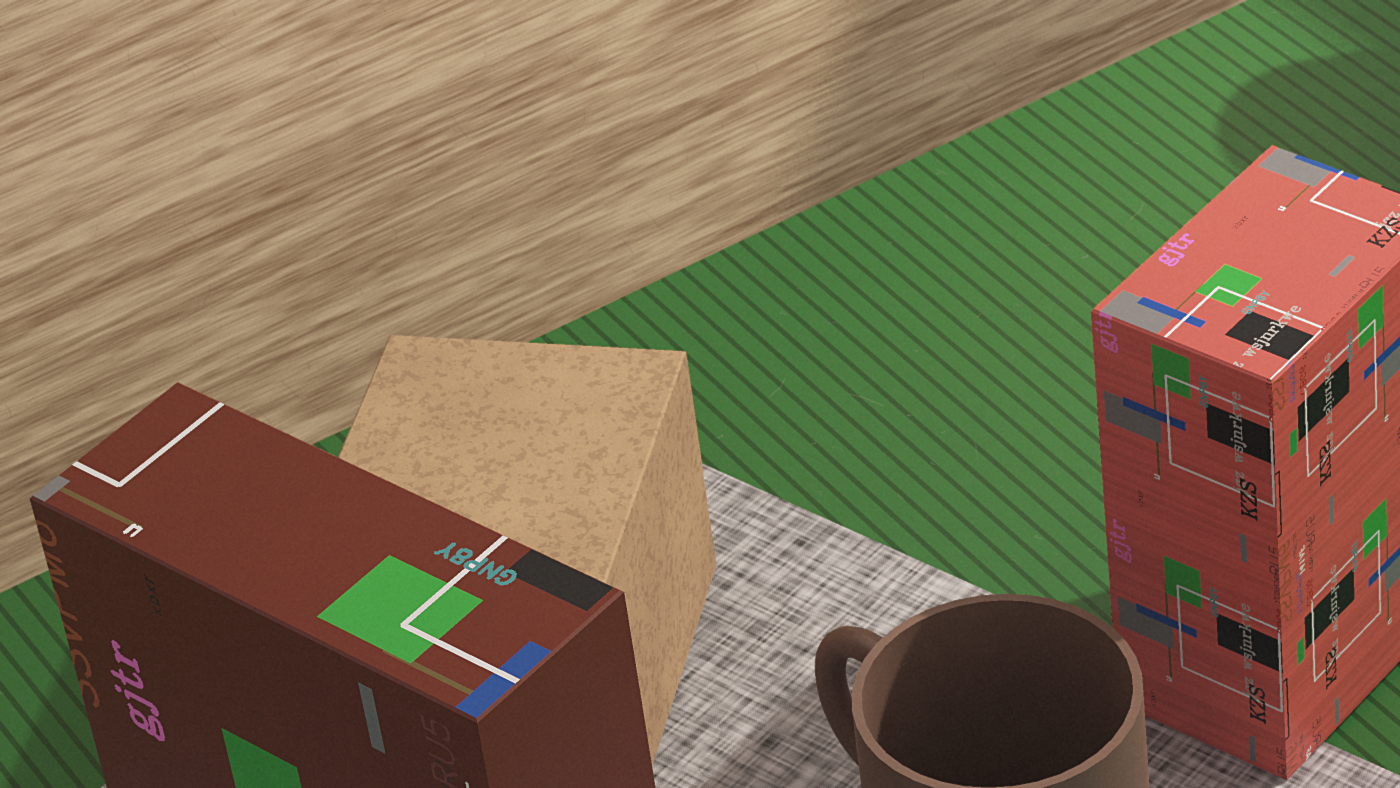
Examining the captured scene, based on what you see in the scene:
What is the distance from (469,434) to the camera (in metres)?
1.458

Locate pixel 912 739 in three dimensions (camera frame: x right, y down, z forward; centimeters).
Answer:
(6.6, 10.7, 140.4)

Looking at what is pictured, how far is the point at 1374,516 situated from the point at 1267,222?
10.2cm

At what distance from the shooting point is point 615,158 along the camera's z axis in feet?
6.360

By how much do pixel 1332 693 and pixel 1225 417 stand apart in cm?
12.9

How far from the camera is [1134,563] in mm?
1419

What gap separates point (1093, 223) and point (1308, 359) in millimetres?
332

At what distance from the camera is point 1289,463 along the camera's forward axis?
135.5cm

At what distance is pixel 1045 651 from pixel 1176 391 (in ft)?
0.307

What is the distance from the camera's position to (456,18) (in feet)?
6.077

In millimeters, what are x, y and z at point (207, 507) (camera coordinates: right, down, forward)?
(-136, 31, 1250)

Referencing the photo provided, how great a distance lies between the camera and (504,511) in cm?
142.7

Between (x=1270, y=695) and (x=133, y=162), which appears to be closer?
(x=1270, y=695)

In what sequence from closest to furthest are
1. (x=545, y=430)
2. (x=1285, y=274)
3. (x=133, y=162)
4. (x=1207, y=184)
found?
(x=1285, y=274) < (x=545, y=430) < (x=1207, y=184) < (x=133, y=162)

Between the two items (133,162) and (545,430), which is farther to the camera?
(133,162)

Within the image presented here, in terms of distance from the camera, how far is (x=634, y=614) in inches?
56.43

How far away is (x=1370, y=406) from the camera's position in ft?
4.544
